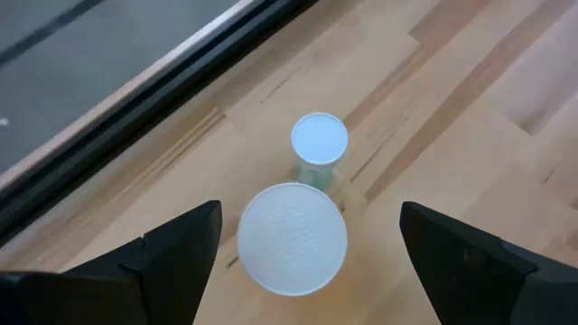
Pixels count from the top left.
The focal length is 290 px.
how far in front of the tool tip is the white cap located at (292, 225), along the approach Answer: Estimated 0.5 cm.
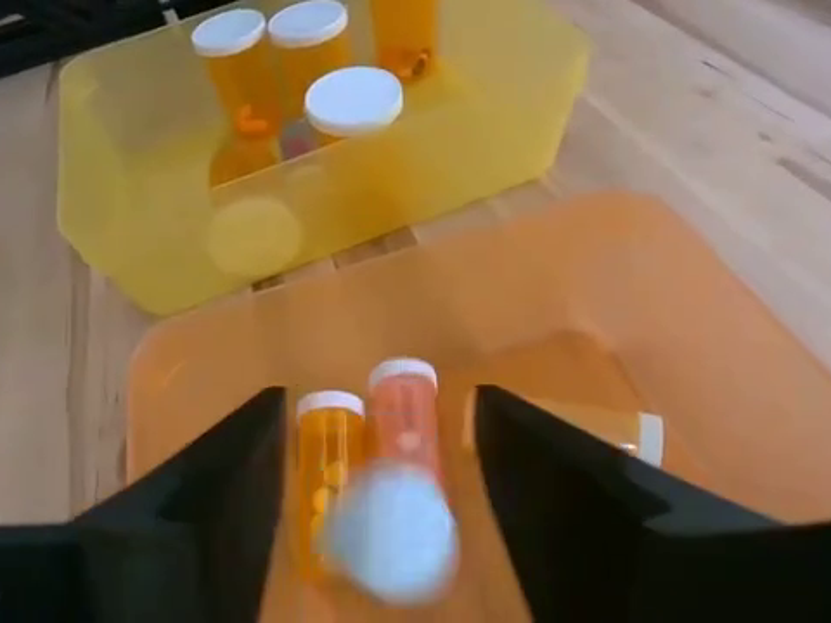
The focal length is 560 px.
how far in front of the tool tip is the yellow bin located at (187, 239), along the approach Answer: Estimated 14.5 cm.
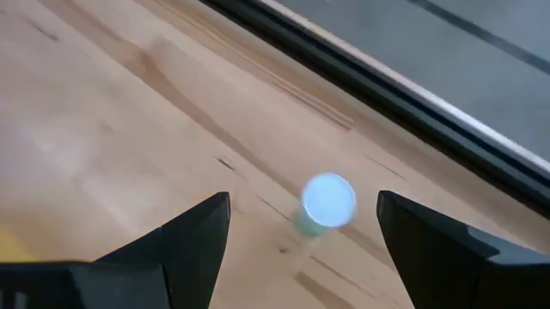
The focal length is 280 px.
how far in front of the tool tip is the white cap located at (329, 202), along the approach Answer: Estimated 2.1 cm.
